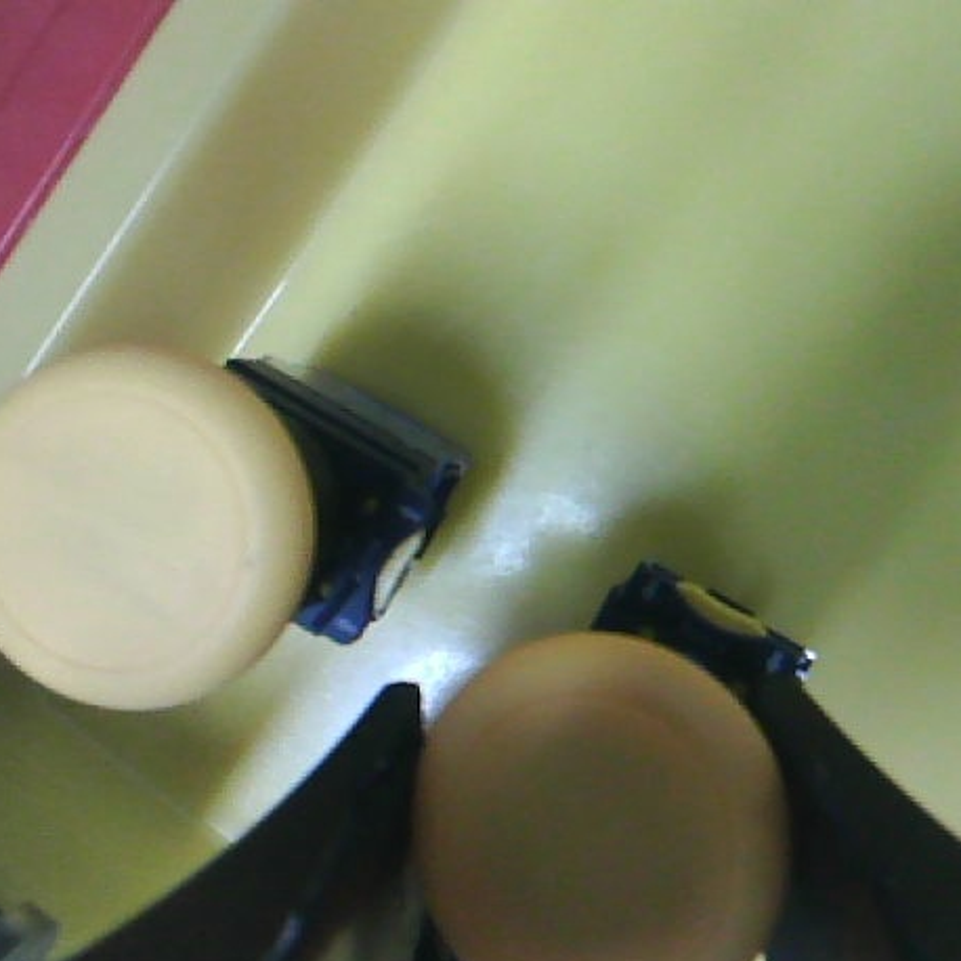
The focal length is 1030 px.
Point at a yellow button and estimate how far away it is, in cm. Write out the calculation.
Pixel: (137, 519)
Edge pixels: (6, 400), (260, 654)
Span in the image = √((260 - 6)² + (654 - 400)²) = 359 px
Physical span ≈ 3.7 cm
Distance from the camera = focal length × physical span / span in the image = 1030 × 3.7 / 359 = 10.6 cm
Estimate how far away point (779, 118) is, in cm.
17.3
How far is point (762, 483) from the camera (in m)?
0.175
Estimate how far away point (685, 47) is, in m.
0.174
